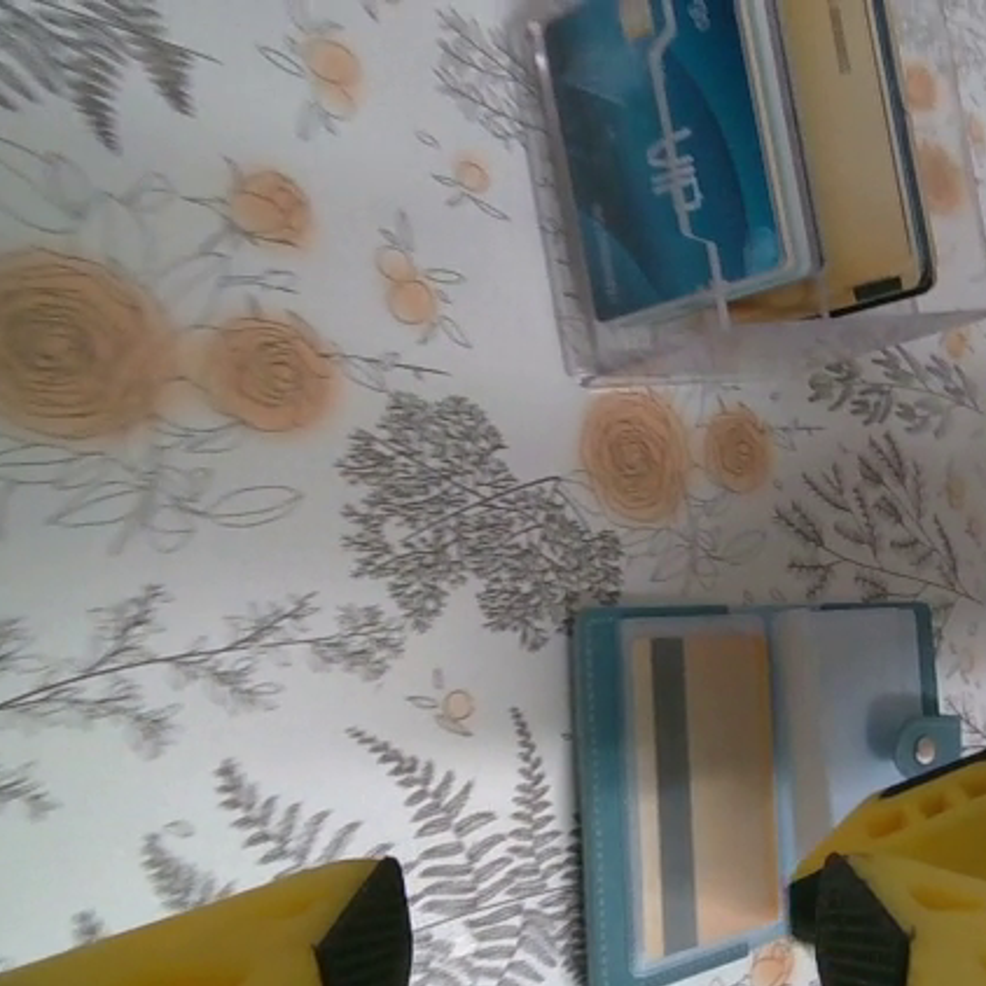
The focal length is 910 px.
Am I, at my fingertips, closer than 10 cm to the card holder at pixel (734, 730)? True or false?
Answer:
false
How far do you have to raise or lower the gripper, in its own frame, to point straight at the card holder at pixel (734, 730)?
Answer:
down by 8.9 cm
